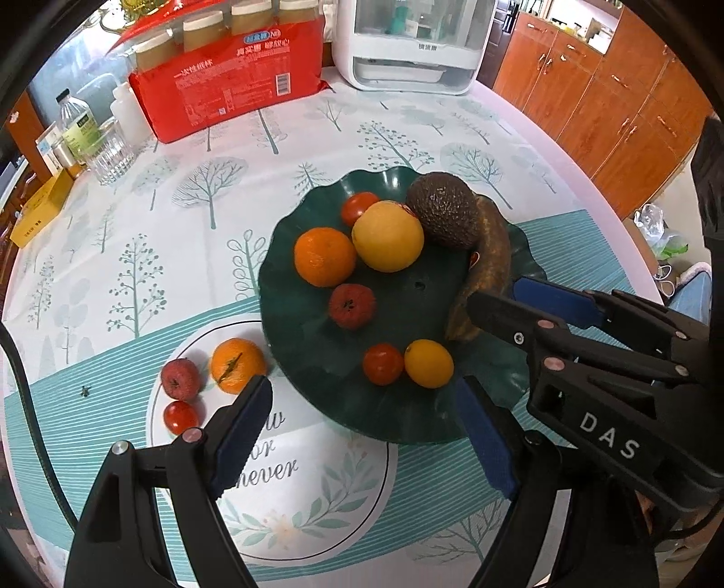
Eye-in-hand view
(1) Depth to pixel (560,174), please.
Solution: 33.1 centimeters
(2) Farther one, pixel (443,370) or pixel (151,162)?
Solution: pixel (151,162)
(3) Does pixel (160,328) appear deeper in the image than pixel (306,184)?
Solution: no
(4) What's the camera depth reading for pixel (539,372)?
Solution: 6.7 centimeters
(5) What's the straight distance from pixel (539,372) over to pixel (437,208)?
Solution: 16.3 centimeters
